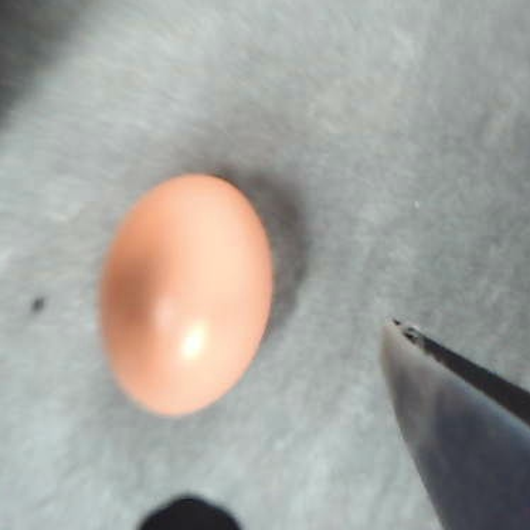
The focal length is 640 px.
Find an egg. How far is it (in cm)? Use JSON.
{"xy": [187, 279], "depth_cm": 14.5}
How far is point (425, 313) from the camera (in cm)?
17.3
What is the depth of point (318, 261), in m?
0.179
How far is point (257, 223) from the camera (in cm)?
15.6
